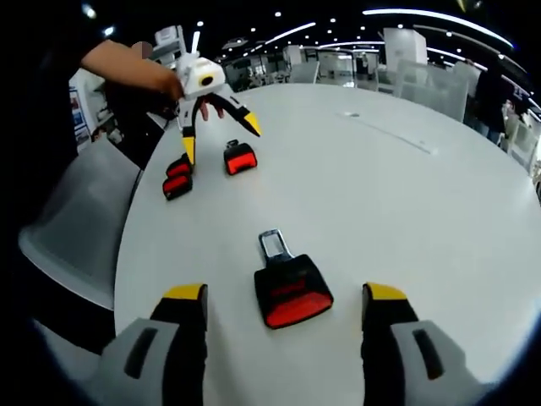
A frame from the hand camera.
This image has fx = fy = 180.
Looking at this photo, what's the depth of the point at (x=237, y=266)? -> approx. 15.8 centimeters
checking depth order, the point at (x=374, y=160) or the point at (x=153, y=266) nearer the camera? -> the point at (x=153, y=266)
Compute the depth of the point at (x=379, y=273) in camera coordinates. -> approx. 12.7 centimeters
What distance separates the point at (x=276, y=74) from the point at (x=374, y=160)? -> approx. 599.3 centimeters
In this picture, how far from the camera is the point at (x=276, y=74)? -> approx. 457.4 centimeters
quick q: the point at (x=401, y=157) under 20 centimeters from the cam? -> no
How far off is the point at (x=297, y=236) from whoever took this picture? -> approx. 17.3 centimeters
